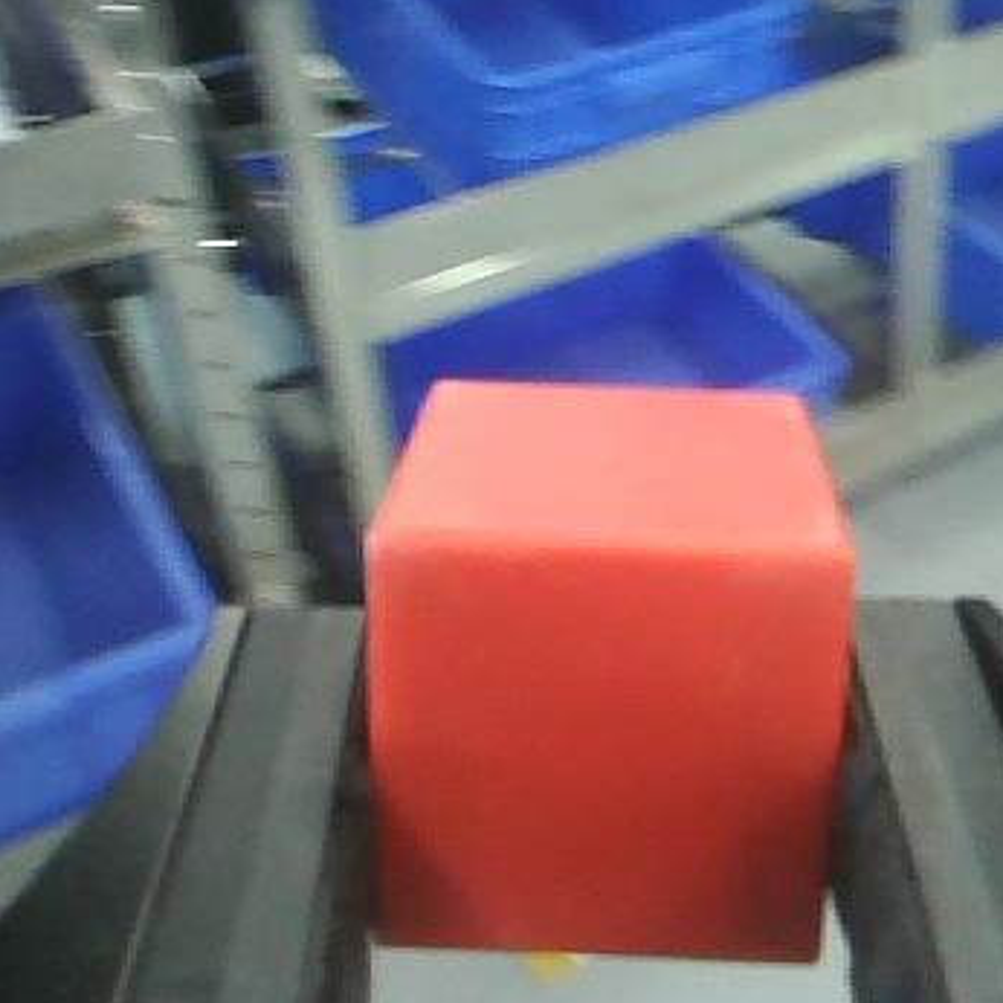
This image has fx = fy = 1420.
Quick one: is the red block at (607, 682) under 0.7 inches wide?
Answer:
no
